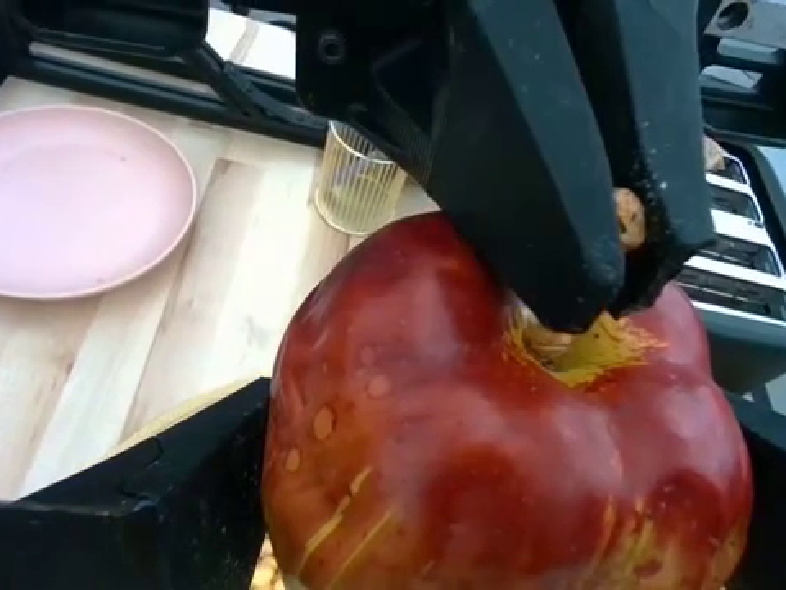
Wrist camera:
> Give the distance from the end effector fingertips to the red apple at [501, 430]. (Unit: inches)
The fingertips are 1.9 inches from the red apple at [501, 430].
